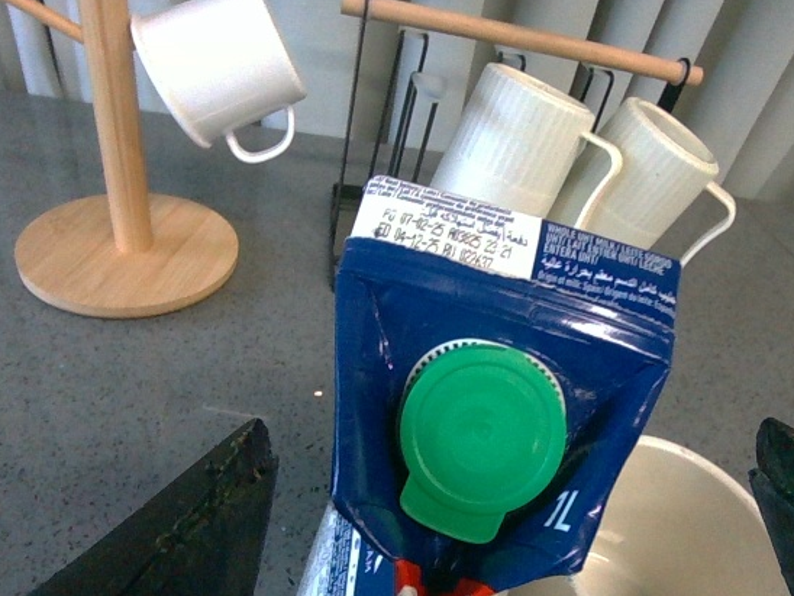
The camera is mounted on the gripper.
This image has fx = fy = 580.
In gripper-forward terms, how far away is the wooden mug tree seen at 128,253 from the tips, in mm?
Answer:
Roughly 257 mm.
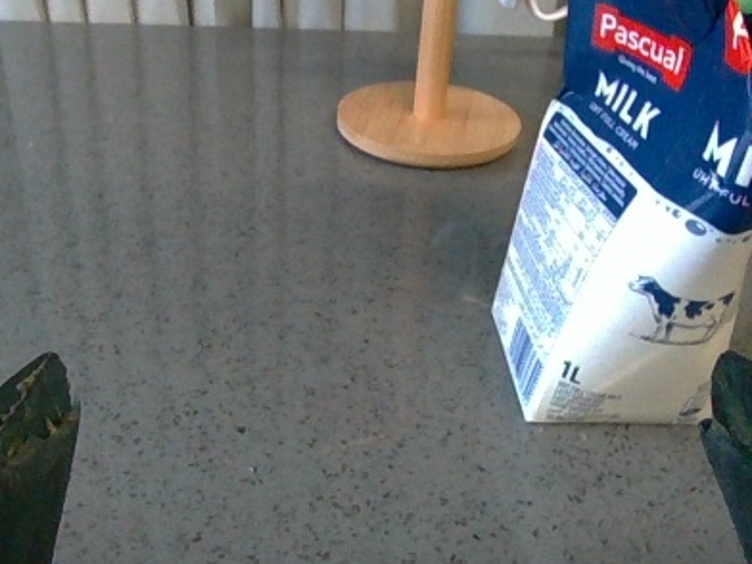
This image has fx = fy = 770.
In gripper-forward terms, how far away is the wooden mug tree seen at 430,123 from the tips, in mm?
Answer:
Roughly 404 mm.
